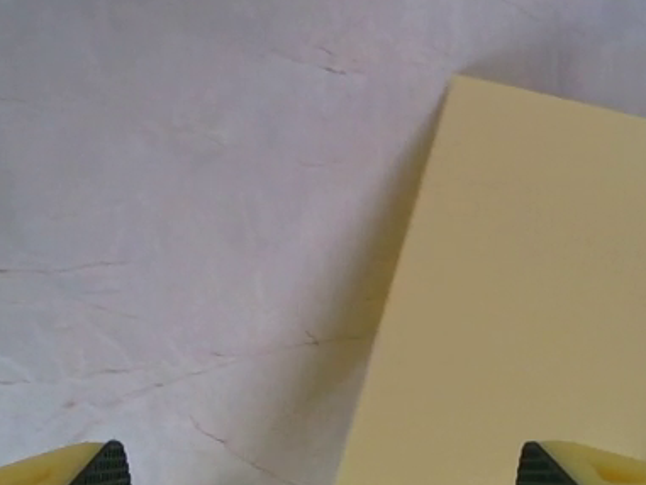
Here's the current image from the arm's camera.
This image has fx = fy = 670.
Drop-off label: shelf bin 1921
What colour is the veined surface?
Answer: Pale greyish white
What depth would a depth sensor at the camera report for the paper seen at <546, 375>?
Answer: Around 0.182 m.
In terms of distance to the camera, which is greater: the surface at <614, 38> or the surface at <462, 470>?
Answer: That's the surface at <614, 38>.
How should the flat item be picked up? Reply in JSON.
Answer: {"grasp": "pinch one edge", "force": "gentle", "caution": "avoid bending or creasing it"}
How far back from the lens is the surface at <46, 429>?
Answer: Looks like 0.148 m.
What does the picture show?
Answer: A flat, pale yellow, straight-edged item lies on a light marble-patterned surface, with two gripper fingertips at the bottom corners.
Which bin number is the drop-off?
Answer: Bin 1921
